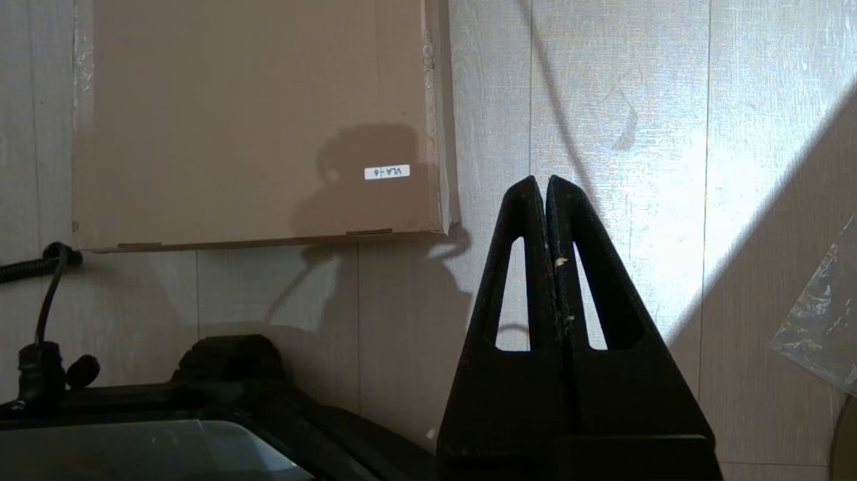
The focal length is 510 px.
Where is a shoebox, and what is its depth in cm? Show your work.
Position in the image: (257, 86)
Edges: (88, 88), (438, 76)
Span in the image = √((438 − 88)² + (88 − 76)²) = 350 px
True span ≈ 34.2 cm
Distance from the camera = focal length × true span / span in the image = 510 × 34.2 / 350 = 49.8 cm
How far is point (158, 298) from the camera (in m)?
0.66
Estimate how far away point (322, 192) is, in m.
0.49
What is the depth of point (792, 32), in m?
0.66
